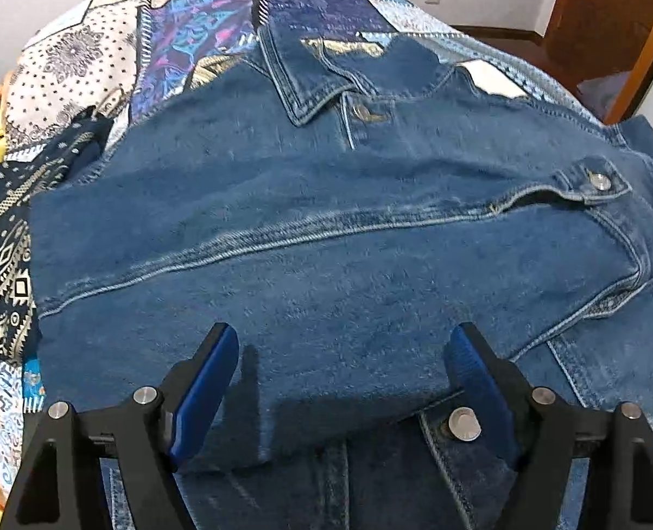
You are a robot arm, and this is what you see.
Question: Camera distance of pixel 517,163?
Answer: roughly 20.4 cm

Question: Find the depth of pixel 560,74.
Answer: roughly 125.6 cm

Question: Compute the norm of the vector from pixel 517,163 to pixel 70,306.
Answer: roughly 31.4 cm

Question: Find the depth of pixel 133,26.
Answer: roughly 34.8 cm

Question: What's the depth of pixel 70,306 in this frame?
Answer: roughly 15.8 cm

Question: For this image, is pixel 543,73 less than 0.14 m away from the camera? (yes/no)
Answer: no

